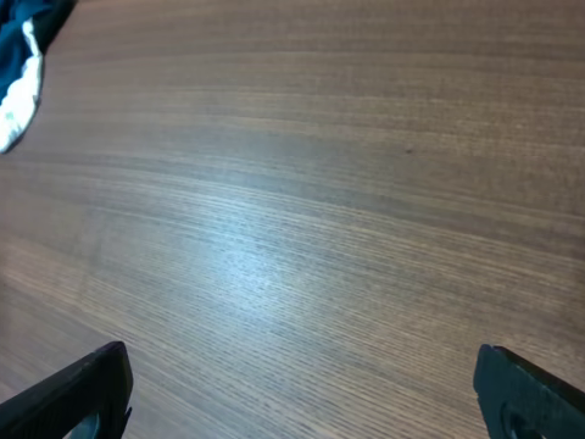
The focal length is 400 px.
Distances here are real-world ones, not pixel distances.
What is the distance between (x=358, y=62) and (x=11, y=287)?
416 mm

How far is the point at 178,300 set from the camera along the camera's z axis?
0.324 metres

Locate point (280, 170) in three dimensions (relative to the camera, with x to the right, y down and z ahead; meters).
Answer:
(-0.009, -0.040, 0.320)

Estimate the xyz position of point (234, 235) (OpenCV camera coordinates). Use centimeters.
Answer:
(-4.6, 1.3, 32.0)

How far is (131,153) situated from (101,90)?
12.0cm

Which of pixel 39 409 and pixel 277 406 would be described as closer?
pixel 39 409

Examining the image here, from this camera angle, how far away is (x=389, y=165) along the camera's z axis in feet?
0.918

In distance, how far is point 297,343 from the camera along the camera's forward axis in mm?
267

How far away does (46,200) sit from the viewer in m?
0.450

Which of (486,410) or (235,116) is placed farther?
(235,116)

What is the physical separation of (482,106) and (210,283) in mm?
238

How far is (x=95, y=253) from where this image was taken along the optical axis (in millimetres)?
386

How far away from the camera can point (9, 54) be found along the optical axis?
553 mm

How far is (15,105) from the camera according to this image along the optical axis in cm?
53.3

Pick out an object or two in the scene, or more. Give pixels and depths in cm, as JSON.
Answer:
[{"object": "white cloth", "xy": [15, 104], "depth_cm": 53.4}]

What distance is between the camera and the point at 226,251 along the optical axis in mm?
319

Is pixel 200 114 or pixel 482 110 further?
pixel 200 114

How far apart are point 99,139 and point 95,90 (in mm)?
79
